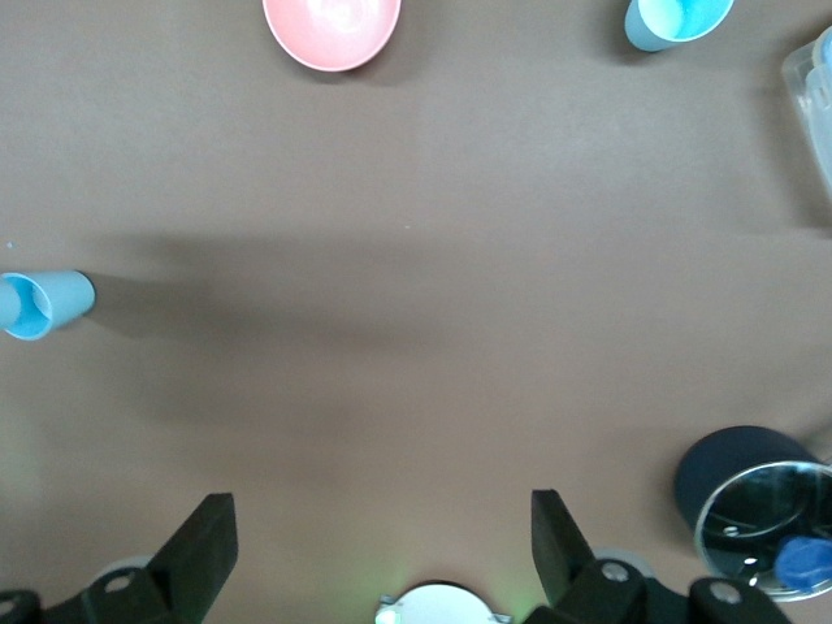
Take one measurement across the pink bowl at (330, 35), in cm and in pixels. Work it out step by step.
True size ≈ 11.7 cm
Edges: (274, 35), (390, 35)
Apparent size = 390 − 274 = 116 px
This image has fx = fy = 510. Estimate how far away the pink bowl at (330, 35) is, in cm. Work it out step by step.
Distance = focal length × true size / apparent size = 510 × 11.7 / 116 = 51.4 cm
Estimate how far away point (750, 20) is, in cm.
47.3
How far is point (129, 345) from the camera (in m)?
0.656
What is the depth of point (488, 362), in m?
0.600
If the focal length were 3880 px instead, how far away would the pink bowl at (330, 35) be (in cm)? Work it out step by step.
Distance = focal length × true size / apparent size = 3880 × 11.7 / 116 = 391.3 cm
